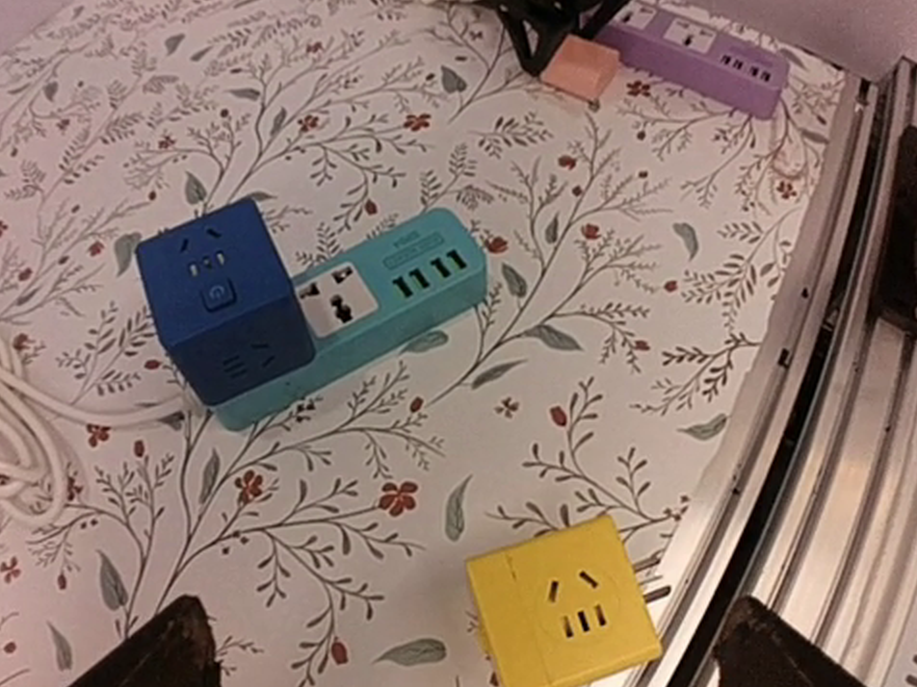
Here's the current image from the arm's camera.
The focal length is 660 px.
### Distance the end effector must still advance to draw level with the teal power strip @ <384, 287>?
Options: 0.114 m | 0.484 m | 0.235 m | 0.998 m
0.235 m

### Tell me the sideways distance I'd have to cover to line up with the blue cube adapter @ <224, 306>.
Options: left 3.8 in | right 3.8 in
left 3.8 in

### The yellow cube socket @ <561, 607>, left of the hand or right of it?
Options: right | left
right

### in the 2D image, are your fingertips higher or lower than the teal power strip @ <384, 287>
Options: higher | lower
lower

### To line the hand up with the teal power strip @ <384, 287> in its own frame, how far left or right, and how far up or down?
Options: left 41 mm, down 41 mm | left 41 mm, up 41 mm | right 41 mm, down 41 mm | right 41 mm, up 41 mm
left 41 mm, down 41 mm

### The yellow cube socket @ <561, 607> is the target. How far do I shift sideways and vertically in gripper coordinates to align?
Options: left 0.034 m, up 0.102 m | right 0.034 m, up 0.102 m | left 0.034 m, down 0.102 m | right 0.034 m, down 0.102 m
right 0.034 m, down 0.102 m

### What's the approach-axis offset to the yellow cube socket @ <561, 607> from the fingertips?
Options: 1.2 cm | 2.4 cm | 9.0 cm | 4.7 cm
9.0 cm

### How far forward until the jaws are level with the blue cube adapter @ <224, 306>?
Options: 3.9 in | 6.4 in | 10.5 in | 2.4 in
6.4 in

